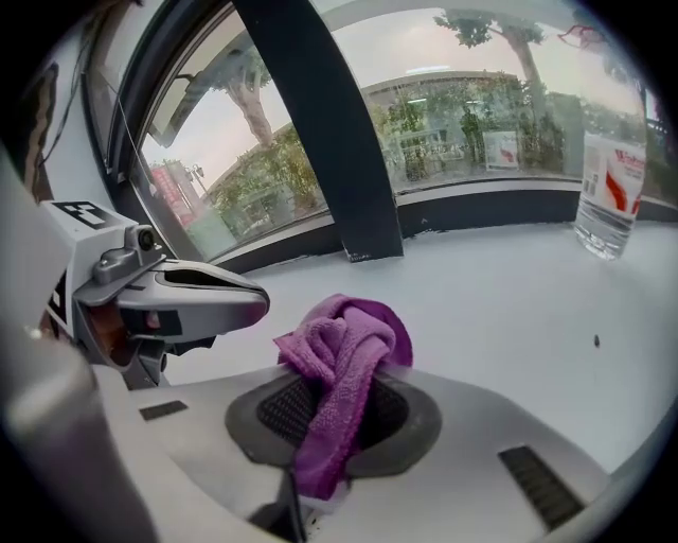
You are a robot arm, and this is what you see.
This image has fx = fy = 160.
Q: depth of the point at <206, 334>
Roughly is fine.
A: Somewhere near 8 cm.
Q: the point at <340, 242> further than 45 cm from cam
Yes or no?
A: no
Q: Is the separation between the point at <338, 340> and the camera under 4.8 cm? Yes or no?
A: no
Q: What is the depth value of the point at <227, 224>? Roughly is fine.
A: Roughly 43 cm from the viewpoint.
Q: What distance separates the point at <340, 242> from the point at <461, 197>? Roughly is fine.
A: Somewhere around 19 cm.
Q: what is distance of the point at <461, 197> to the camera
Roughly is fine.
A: Close to 17 cm.
